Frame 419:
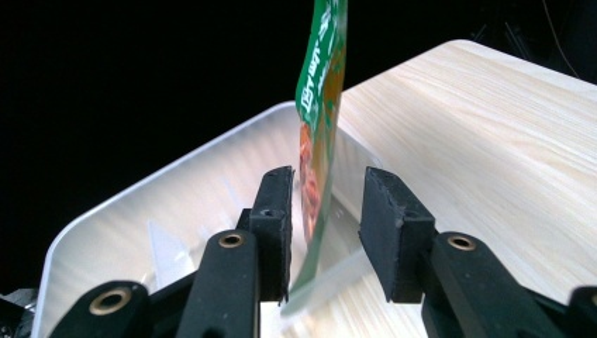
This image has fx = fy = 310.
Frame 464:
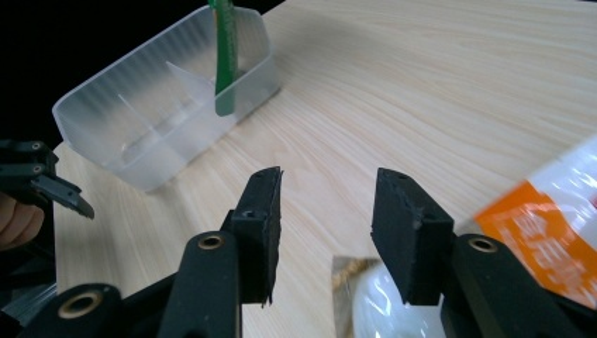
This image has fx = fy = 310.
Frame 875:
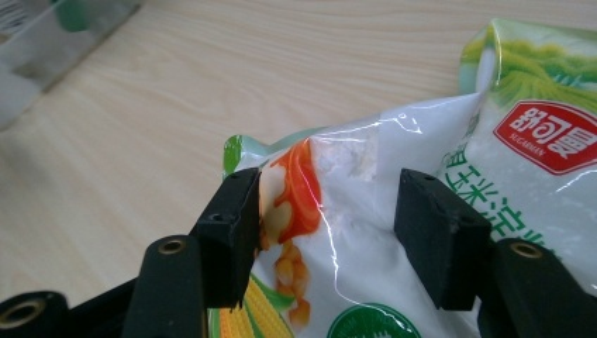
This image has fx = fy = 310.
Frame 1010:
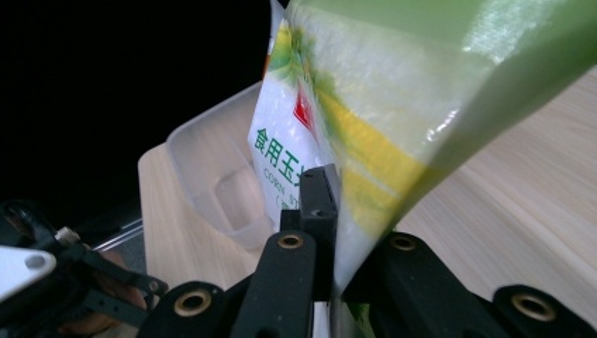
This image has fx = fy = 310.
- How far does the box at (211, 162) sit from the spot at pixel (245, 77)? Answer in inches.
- About 27.8 inches.
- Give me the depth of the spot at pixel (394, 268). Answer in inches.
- About 2.5 inches.
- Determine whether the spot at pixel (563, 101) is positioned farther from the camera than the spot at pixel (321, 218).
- Yep.
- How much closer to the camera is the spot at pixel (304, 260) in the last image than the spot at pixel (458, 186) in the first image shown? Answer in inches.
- 8.3 inches.
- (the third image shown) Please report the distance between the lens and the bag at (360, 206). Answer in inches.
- About 3.8 inches.
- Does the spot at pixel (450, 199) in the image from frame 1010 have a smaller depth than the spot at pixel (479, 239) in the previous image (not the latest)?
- Nope.
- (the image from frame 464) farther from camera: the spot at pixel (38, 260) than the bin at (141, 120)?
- Yep.
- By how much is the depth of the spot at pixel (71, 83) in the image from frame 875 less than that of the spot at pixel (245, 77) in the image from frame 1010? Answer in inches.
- 27.8 inches.
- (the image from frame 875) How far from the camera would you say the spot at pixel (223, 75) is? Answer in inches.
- About 9.6 inches.
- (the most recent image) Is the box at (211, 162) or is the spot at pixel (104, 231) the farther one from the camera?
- The spot at pixel (104, 231).
